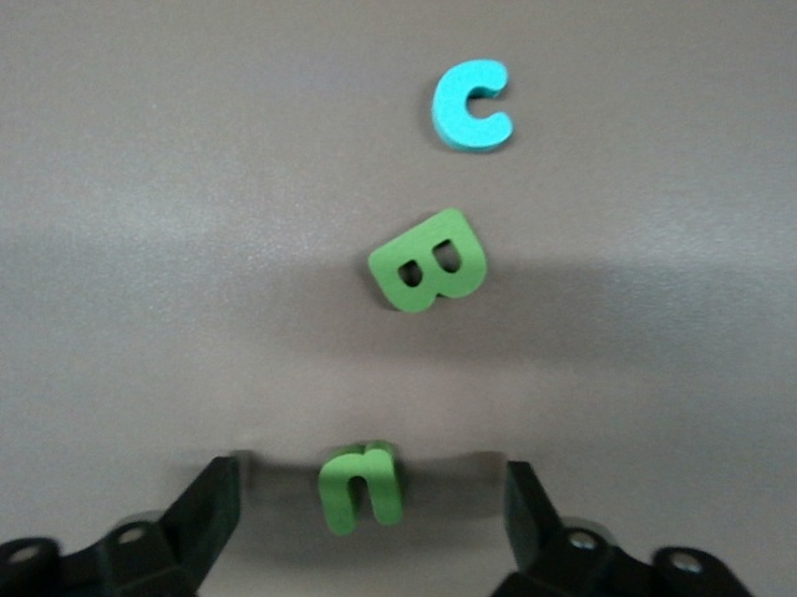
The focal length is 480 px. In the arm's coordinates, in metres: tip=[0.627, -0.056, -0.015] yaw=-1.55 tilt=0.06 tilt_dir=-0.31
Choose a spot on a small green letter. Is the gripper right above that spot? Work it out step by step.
Small green letter: pixel (414, 248)
Going straight down, the gripper lands at: (372, 486)
Offset right in the image: about 0.016 m
Offset up in the image: about 0.079 m
Image right, in the arm's axes = (cos(yaw), sin(yaw)) = (cos(-1.55), sin(-1.55)) = (0.021, -1.000)
Image up, in the arm's axes = (-sin(yaw), cos(yaw)) = (1.000, 0.021)
Move = offset right * image right + offset up * image up = 0.016 * (0.021, -1.000) + 0.079 * (1.000, 0.021) = (0.079, -0.014) m
Target = tip + move = (0.627, -0.056) + (0.079, -0.014) = (0.706, -0.070) m
Distance to move = sqrt(0.079^2 + (-0.014)^2) = 0.080 m
Lined up (within 0.02 m)? 0.080 >= 0.02, so no
